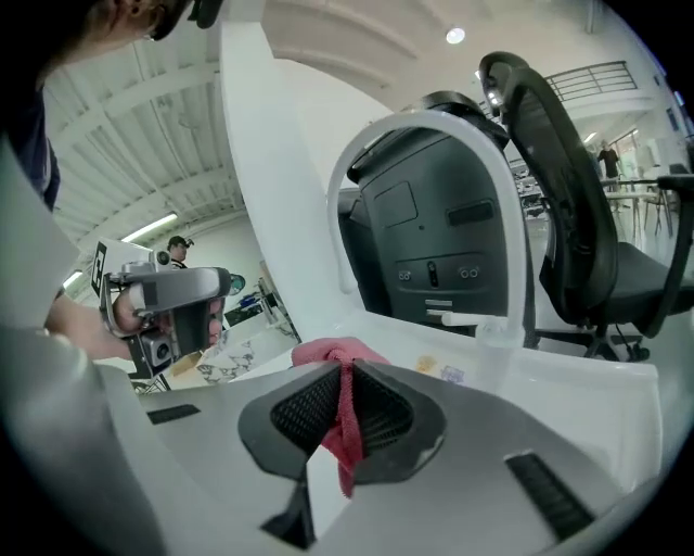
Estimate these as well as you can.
How far away from the viewer does the surface at (318,188) sit (cm)? Reply in plain English. 50.1 centimetres, roughly.
What is the depth value of the surface at (231,251) (cm)? Reply in plain English. It's roughly 297.0 centimetres from the lens.
From the surface at (464,300), how far is the surface at (318,188) (cm)? Reply in plain English. About 59.2 centimetres apart.
Need depth of the surface at (464,300) from the camera. In cm, please. Reply in plain English. I'd say 44.4 centimetres.
